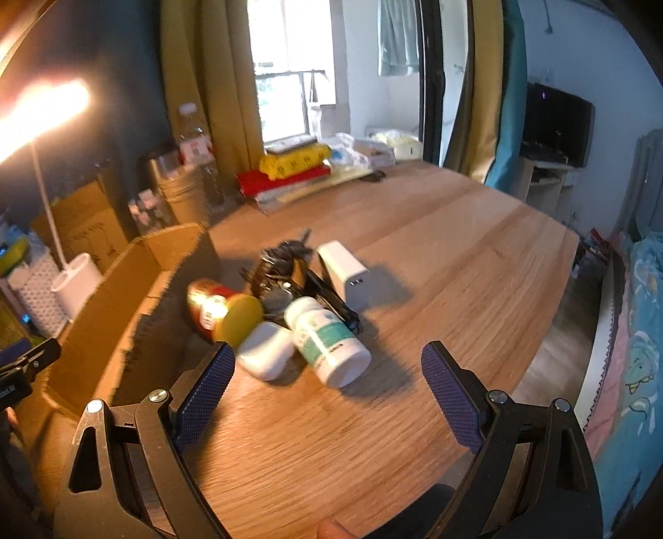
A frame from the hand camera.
* **the table at (434, 265)–the point at (385, 349) distance (centimeters):** 13
